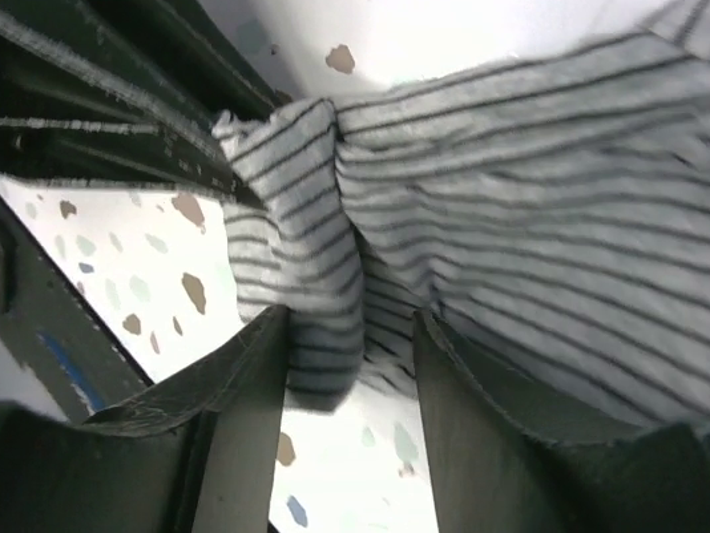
Q: What is the true 3D distance from the spot at pixel (617, 76) to the spot at pixel (673, 138), in centimeters?
A: 1.6
Q: What is the true 3D distance from the spot at pixel (608, 72) to the spot at pixel (487, 299), in centimeters?
A: 6.0
Q: What is the true 3D distance from the spot at pixel (327, 271) to the spot at pixel (613, 362), in centimeters?
A: 7.1
Q: Need the farther of the spot at pixel (327, 271) and the spot at pixel (608, 72) from the camera.
A: spot at pixel (327, 271)
Q: How far from the camera would you say the spot at pixel (673, 138) is, in centimeters?
A: 10.1
Q: Depth of the spot at pixel (487, 299) from the viewer, in centimeters?
A: 13.5
Q: What is the depth value of the spot at pixel (613, 362), in centimeters?
A: 11.8
Q: How far into the scene is the spot at pixel (617, 76), counting from the camera, in centimeters?
A: 10.2
